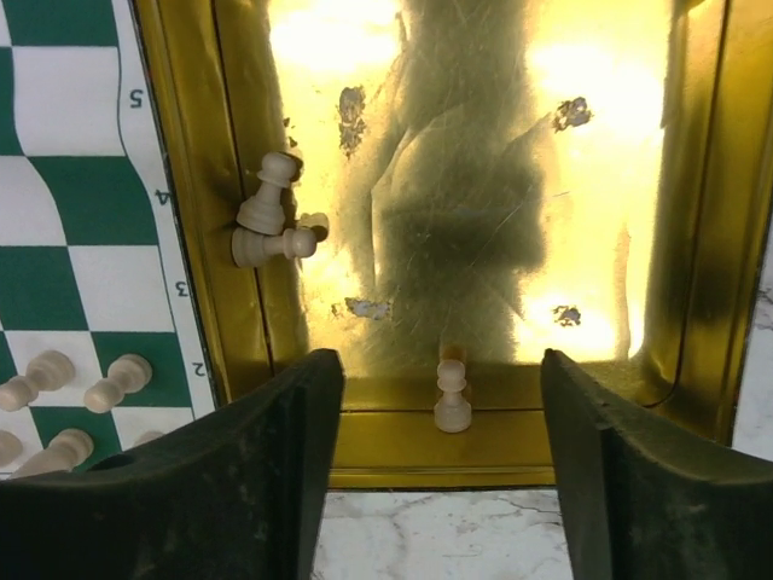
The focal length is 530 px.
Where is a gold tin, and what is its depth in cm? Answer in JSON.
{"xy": [535, 139], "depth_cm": 18.6}
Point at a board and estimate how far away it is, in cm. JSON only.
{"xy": [65, 271], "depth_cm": 20.9}
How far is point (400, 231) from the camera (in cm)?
19.9
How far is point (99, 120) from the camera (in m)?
0.183
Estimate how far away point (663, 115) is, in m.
0.182
